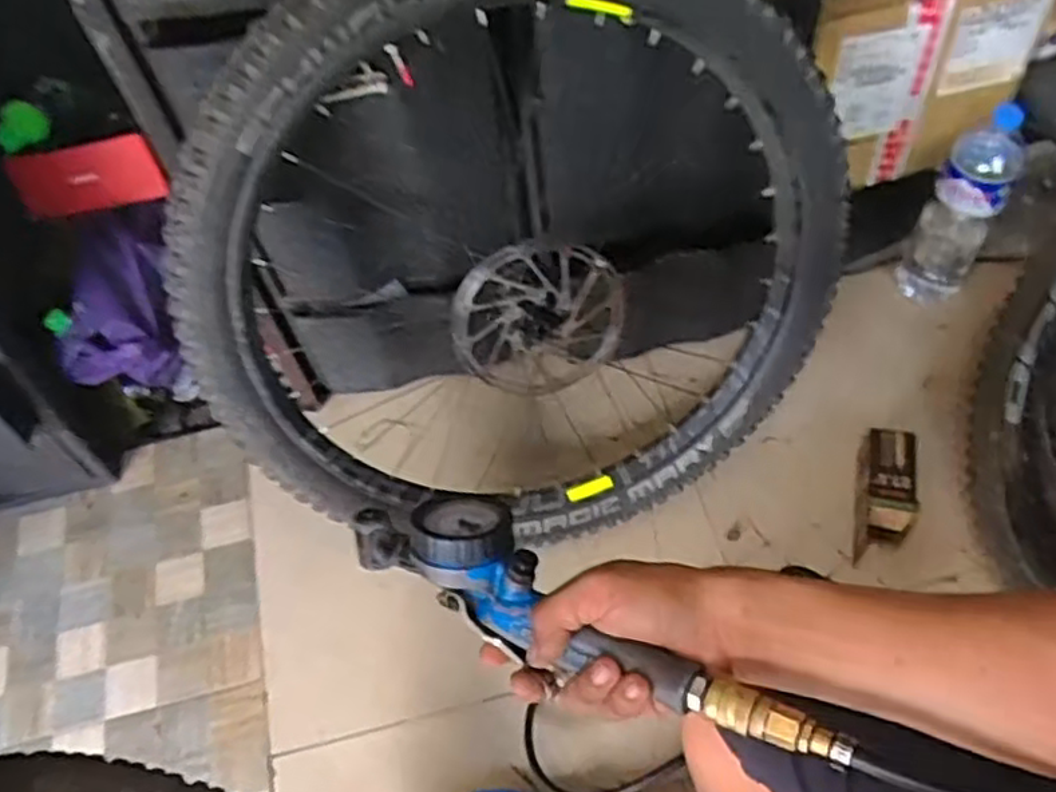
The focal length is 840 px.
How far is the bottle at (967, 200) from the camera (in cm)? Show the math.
Endpoints: (1014, 101), (911, 298)
Actual size: about 30.5 cm
Apparent size = sqrt((1014 - 911)^2 + (298 - 101)^2) = 222 px
Distance from the camera = focal length * actual size / apparent size = 840 * 30.5 / 222 = 115.4 cm
